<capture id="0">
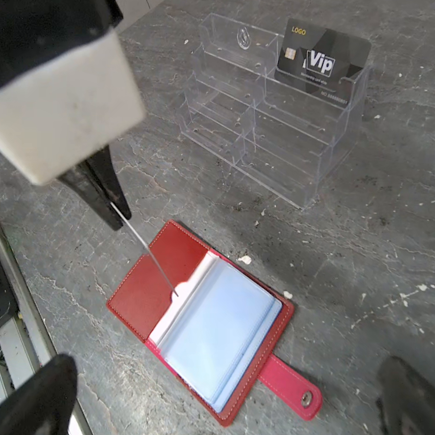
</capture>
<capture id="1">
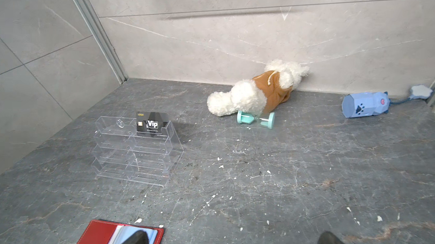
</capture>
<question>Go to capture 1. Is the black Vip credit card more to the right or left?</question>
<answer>left</answer>
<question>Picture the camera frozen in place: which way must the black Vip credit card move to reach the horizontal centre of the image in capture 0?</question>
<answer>left</answer>
